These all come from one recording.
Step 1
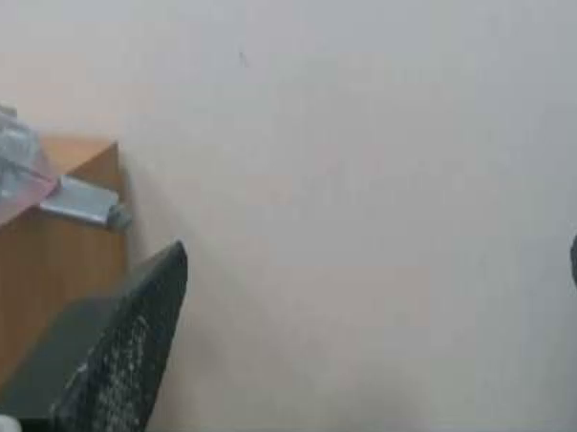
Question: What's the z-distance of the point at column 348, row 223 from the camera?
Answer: 757 mm

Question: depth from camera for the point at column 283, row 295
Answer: 786 mm

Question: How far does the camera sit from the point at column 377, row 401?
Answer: 838 mm

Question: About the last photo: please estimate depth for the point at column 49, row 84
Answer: 703 mm

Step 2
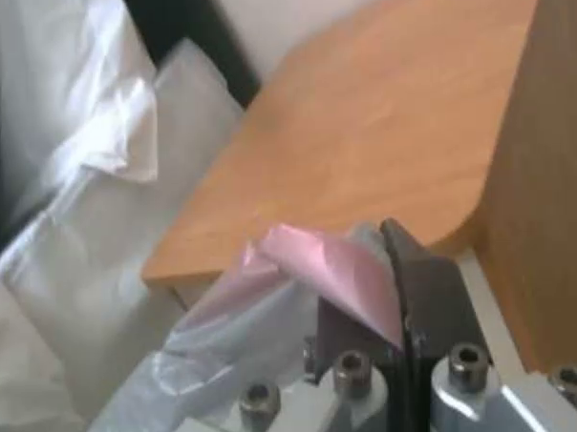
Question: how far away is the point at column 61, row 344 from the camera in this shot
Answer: 518 mm

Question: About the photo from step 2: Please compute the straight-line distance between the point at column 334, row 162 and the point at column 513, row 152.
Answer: 143 mm

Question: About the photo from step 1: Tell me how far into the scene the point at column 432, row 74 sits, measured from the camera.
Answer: 694 mm

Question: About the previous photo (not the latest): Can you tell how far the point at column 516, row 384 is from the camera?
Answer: 839 mm

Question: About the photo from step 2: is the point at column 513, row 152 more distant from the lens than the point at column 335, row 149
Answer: no

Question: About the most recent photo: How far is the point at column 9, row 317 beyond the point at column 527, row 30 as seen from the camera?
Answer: 148 mm

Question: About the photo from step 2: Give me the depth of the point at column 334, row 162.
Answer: 370 mm

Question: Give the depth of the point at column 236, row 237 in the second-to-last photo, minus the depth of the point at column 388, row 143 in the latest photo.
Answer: 433 mm

